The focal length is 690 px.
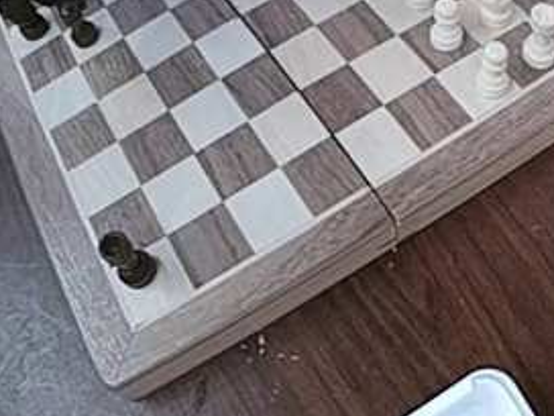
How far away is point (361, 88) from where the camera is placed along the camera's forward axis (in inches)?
12.72

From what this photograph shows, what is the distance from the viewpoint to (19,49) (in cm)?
38.1

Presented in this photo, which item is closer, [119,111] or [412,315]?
[412,315]

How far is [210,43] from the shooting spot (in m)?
0.352

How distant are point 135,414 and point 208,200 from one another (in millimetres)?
103

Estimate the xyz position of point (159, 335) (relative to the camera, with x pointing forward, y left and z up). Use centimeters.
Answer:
(28.9, 4.9, -5.4)

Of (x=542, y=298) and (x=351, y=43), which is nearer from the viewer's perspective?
(x=542, y=298)

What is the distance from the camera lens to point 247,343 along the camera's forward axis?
306 mm

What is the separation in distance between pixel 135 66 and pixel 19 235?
110 millimetres

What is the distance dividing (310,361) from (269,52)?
0.502 feet

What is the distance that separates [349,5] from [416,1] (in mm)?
35

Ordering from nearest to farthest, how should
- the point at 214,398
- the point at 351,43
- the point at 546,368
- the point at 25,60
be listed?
1. the point at 546,368
2. the point at 214,398
3. the point at 351,43
4. the point at 25,60

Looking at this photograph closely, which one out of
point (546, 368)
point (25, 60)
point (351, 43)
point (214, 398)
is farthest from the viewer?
point (25, 60)

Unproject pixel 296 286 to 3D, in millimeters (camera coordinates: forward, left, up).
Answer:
(293, -8, -33)

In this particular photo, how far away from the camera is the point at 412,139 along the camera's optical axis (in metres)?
0.307

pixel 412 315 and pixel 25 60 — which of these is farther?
pixel 25 60

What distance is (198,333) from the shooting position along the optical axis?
286 mm

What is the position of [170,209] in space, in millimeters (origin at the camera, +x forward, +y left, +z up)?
(315, 49, -1)

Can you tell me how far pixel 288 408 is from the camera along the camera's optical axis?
11.44 inches

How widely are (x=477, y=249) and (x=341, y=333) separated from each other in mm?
72

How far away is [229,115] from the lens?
33.0 centimetres

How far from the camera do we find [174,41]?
0.358 m

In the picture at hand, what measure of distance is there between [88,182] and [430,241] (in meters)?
0.166
